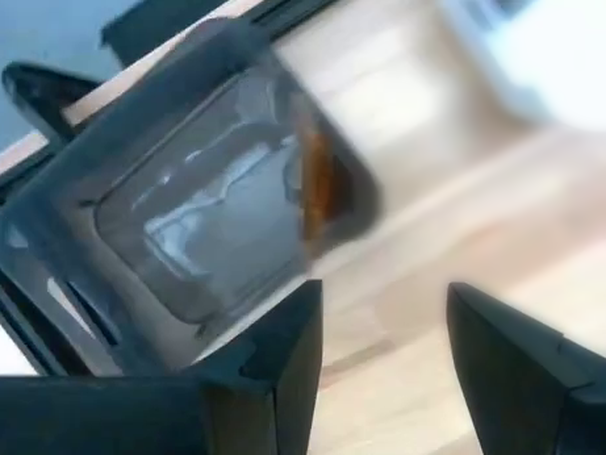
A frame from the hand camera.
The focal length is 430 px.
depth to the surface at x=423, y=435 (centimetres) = 34
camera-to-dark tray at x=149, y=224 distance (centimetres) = 32
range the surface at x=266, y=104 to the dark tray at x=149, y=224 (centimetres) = 12
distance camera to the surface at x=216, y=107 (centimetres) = 30
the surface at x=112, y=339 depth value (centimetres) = 32
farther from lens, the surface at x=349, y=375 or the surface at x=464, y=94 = surface at x=349, y=375
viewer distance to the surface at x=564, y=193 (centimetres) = 29
